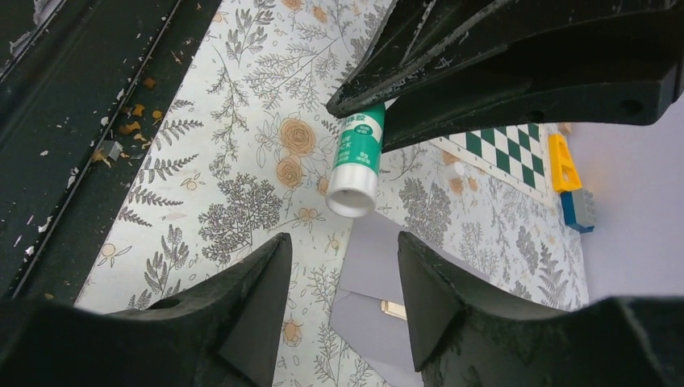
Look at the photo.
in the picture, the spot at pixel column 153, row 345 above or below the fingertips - Below.
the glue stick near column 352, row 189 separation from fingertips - 3.1cm.
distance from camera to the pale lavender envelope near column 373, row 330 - 33.4cm.
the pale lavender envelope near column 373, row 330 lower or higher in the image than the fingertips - Lower.
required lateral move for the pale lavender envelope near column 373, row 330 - Right.
